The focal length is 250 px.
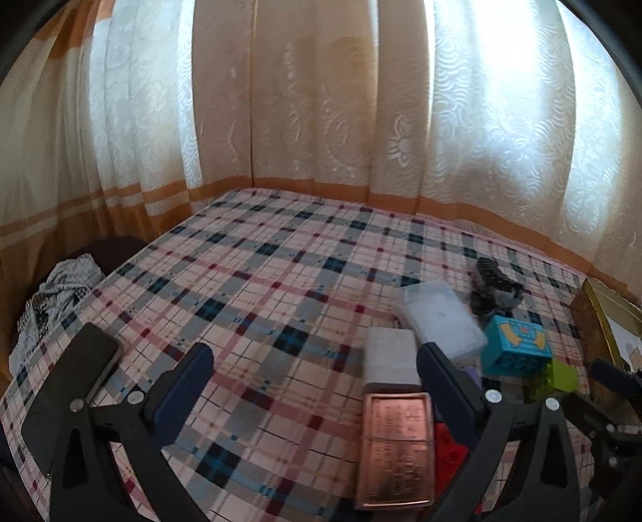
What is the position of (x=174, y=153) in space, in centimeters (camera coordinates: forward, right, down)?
(44.8, -32.1, -27.8)

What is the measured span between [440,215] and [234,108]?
0.408 m

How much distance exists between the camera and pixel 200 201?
18.76 inches

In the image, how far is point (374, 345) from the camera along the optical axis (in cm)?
15.8

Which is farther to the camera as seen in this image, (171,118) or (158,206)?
(158,206)

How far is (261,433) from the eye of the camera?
12.5 centimetres

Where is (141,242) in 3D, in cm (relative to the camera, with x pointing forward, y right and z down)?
(61.4, -53.0, -10.0)

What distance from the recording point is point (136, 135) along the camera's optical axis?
382 millimetres

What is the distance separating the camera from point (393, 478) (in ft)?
0.288

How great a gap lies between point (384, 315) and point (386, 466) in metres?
0.132

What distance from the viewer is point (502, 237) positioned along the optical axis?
335 millimetres

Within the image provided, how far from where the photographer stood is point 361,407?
0.462 ft

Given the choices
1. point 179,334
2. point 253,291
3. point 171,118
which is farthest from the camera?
point 171,118

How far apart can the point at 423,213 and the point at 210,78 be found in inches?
17.79

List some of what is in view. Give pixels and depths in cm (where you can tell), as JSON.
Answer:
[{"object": "copper tin", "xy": [397, 446], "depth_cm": 10.3}, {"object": "phone", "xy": [68, 394]}]

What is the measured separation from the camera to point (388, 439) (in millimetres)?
108

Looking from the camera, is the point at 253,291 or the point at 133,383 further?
the point at 253,291

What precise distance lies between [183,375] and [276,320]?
12.6 cm
